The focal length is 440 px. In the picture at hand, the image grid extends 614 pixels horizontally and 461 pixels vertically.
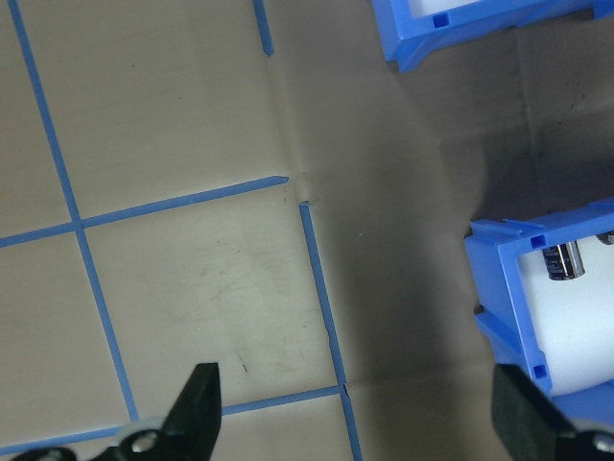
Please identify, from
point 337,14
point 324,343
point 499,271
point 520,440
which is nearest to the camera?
point 520,440

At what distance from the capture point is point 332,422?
0.496 metres

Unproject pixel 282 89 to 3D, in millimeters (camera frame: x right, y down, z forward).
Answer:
(-29, -142, 447)

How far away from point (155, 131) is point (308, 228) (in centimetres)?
18.7

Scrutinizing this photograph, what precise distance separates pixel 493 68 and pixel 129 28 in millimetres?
364

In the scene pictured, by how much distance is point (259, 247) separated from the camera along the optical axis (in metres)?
0.471

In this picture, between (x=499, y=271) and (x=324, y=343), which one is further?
(x=324, y=343)

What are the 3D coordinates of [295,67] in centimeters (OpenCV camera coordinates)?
(-1.5, -16.3, 44.3)

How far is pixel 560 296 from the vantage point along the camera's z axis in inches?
17.75

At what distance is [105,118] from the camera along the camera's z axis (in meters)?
0.459

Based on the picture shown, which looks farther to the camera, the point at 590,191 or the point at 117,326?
the point at 117,326

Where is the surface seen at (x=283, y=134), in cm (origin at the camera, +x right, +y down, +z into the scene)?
(-2.8, -9.8, 45.3)

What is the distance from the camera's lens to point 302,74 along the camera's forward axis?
0.444m

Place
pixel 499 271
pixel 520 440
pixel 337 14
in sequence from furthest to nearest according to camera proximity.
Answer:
pixel 337 14
pixel 499 271
pixel 520 440

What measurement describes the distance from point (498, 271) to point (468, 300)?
0.114m

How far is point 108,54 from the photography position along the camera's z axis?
449mm

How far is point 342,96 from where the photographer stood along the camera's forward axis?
445 mm

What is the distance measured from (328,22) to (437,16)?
0.527ft

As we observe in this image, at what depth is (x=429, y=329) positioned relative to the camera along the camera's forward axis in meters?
0.476

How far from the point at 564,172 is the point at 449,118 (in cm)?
12.8

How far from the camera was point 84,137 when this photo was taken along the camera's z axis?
18.21 inches

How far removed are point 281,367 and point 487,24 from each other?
392 mm

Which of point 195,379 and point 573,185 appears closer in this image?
point 195,379
